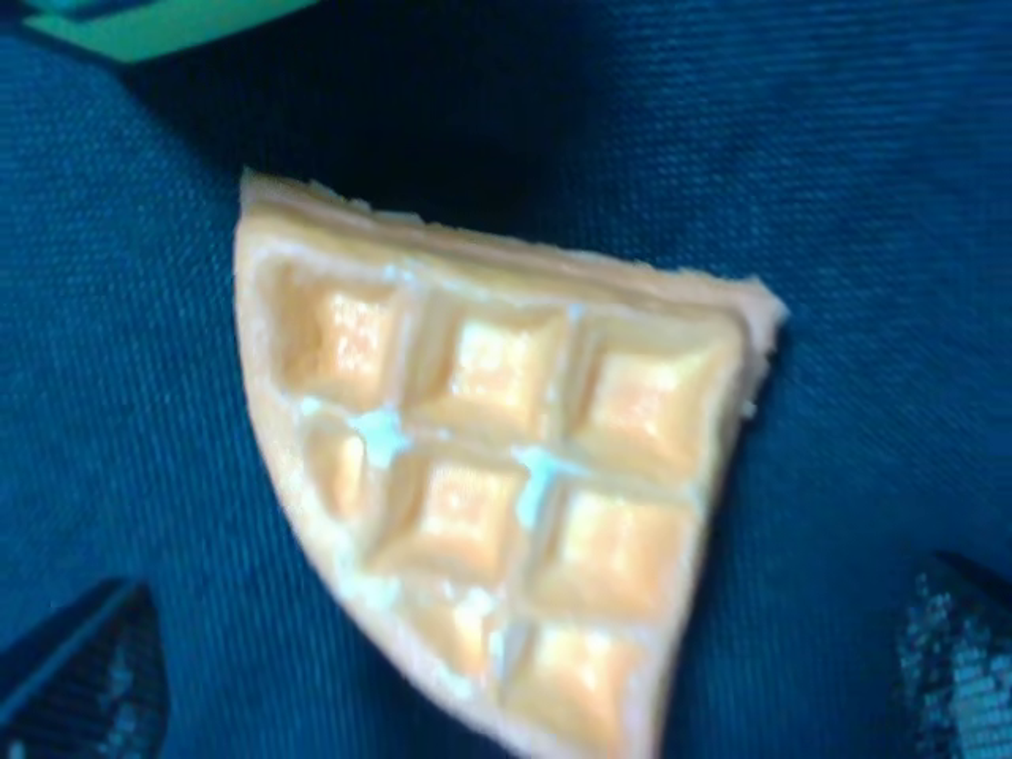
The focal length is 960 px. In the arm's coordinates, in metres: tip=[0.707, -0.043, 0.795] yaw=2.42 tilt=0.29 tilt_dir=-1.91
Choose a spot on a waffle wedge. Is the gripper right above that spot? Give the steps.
Waffle wedge: at (498, 524)
Going straight down, the gripper lands at: (537, 562)
Error right in the picture ~ -0.006 m
Error up in the picture ~ 0.005 m
Picture right, in the arm's axes = (cos(yaw), sin(yaw)) = (cos(2.42), sin(2.42)) = (-0.751, 0.661)
Picture up, in the arm's axes = (-sin(yaw), cos(yaw)) = (-0.661, -0.751)
Move = error right * picture right + error up * picture up = -0.006 * (-0.751, 0.661) + 0.005 * (-0.661, -0.751) = (0.001, -0.008) m
Target = tip + move = (0.707, -0.043) + (0.001, -0.008) = (0.708, -0.051) m
Length of the move = sqrt(0.001**2 + (-0.008)**2) = 0.008 m
Lined up (within 0.02 m)? 0.008 < 0.02, so yes
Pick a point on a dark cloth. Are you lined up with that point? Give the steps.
Dark cloth: at (886, 207)
Going straight down, the gripper lands at: (537, 562)
Error right in the picture ~ 0.055 m
Error up in the picture ~ 0.054 m
Picture right, in the arm's axes = (cos(yaw), sin(yaw)) = (cos(2.42), sin(2.42)) = (-0.751, 0.661)
Picture up, in the arm's axes = (-sin(yaw), cos(yaw)) = (-0.661, -0.751)
Move = error right * picture right + error up * picture up = 0.055 * (-0.751, 0.661) + 0.054 * (-0.661, -0.751) = (-0.077, -0.004) m
Target = tip + move = (0.707, -0.043) + (-0.077, -0.004) = (0.630, -0.047) m
Length of the move = sqrt((-0.077)**2 + (-0.004)**2) = 0.077 m
Lined up (within 0.02 m)? 0.077 >= 0.02, so no
